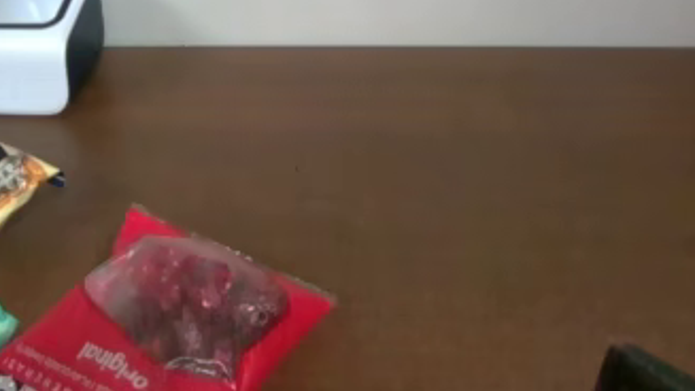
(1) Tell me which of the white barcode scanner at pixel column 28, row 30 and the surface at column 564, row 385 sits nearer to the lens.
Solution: surface at column 564, row 385
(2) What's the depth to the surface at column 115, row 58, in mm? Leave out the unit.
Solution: 589
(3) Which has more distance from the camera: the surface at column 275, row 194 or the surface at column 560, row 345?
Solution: surface at column 275, row 194
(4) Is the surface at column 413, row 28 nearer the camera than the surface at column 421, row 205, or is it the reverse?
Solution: surface at column 421, row 205
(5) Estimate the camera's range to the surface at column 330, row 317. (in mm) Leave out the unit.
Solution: 343
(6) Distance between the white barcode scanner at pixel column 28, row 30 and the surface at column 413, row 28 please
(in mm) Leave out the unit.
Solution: 323
